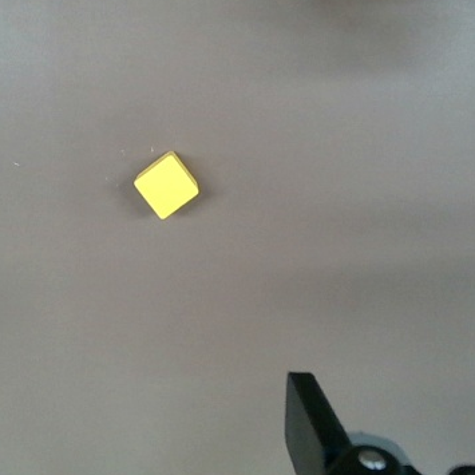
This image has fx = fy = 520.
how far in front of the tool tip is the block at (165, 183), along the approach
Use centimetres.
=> 37.1 centimetres
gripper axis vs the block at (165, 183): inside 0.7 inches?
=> no
